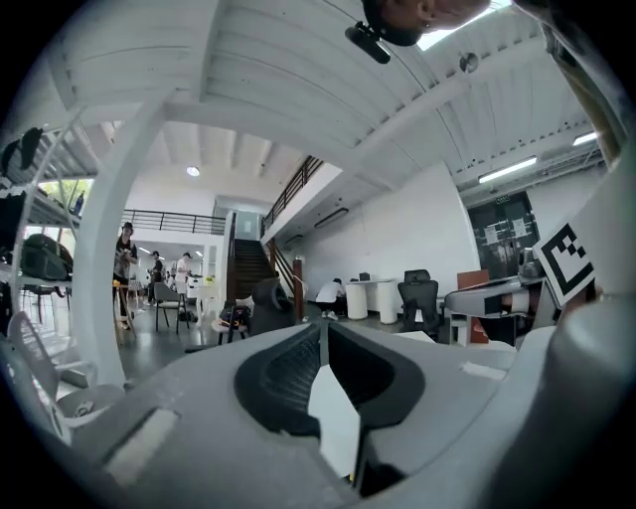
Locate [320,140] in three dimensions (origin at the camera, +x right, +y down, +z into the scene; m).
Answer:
(-0.006, -1.309, 1.559)

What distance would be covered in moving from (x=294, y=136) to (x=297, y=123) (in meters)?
0.19

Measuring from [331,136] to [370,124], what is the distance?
513 mm

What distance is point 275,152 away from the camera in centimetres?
524.0

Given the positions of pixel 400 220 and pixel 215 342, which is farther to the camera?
pixel 400 220

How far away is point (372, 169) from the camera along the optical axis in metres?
2.09

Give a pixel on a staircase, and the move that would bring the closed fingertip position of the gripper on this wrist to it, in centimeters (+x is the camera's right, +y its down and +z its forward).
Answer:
(247,281), offset (-203.3, 83.2, 375.7)

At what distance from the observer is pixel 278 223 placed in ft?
14.04

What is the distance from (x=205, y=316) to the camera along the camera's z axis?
265.5 cm

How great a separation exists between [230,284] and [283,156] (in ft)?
17.68

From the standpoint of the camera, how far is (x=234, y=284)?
2504 mm

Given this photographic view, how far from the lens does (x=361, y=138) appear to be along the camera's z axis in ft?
5.58

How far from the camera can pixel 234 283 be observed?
2504mm

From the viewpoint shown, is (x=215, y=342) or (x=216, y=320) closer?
(x=216, y=320)

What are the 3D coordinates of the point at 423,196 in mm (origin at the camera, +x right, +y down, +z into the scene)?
(1762, -921, 2195)

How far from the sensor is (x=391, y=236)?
2.75 m

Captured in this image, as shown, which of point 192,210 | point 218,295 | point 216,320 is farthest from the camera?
point 192,210

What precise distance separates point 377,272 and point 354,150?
2.31m
